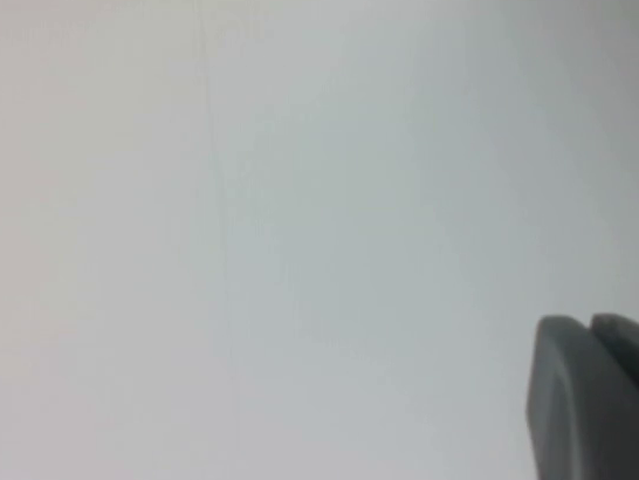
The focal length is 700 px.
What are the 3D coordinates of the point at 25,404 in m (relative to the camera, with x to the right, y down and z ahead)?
(-0.218, 0.122, 0.528)

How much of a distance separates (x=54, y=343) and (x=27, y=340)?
2.1 cm

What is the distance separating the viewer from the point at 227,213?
504mm

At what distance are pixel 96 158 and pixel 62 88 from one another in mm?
58

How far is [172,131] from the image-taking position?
0.51 m

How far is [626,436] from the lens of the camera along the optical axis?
0.07 metres

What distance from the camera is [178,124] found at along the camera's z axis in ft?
1.67

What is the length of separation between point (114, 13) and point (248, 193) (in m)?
0.16

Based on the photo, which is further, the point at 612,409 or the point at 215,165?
the point at 215,165

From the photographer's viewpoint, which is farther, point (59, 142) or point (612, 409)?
point (59, 142)

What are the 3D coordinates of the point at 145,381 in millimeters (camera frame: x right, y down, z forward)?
(-126, 103, 514)

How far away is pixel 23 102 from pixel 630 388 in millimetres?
518

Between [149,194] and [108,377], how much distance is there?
0.14 meters

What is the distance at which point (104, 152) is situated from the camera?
51.6 cm

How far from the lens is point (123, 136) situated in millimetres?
513

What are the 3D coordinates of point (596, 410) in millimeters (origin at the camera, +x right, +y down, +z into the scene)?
(32, 20, 84)

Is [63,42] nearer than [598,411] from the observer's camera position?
No

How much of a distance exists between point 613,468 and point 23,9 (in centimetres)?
54.9

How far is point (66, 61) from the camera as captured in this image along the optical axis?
20.38 inches

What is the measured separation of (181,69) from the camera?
19.93 inches

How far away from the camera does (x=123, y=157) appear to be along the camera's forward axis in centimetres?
51.4
